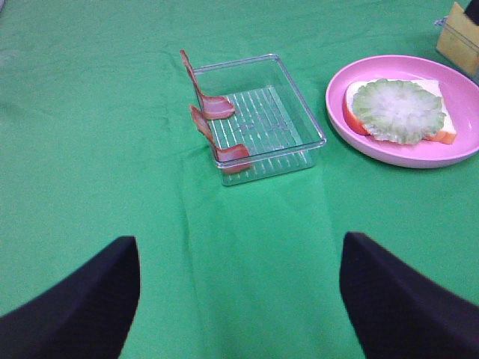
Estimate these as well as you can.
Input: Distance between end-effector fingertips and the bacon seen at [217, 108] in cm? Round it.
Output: ~43 centimeters
